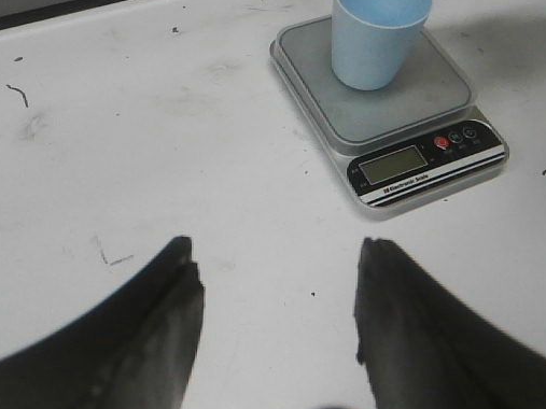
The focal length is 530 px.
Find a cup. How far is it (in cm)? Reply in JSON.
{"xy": [382, 0], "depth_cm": 43.3}
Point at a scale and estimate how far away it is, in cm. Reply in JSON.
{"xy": [410, 142], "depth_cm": 44.3}
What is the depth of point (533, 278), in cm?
40.4
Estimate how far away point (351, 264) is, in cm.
40.1
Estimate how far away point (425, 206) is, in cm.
43.4
